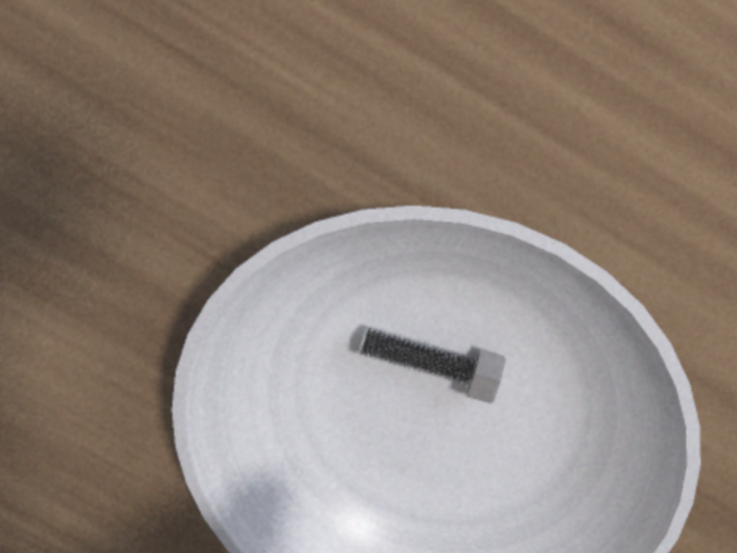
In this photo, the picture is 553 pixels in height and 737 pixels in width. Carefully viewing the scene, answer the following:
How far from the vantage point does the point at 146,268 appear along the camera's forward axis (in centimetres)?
25.7

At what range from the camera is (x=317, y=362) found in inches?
9.97

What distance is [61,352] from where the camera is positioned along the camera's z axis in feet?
0.897

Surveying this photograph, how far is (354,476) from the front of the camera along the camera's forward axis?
10.45 inches

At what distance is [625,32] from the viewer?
208mm

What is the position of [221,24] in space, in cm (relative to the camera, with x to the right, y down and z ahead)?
(-3.4, -5.8, 22.6)

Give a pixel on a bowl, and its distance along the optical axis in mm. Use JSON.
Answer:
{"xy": [420, 460], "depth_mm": 260}

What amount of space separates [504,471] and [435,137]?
9.4cm

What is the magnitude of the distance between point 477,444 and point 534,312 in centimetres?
4.3

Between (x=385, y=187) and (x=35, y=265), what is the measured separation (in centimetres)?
9.9

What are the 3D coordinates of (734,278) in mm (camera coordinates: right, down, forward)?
(89, 0, 225)

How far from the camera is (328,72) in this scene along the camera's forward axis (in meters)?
0.225

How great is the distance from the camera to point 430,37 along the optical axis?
217mm

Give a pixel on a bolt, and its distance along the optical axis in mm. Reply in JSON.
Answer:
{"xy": [439, 362], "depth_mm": 236}

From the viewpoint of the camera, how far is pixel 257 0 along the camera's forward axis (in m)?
0.222
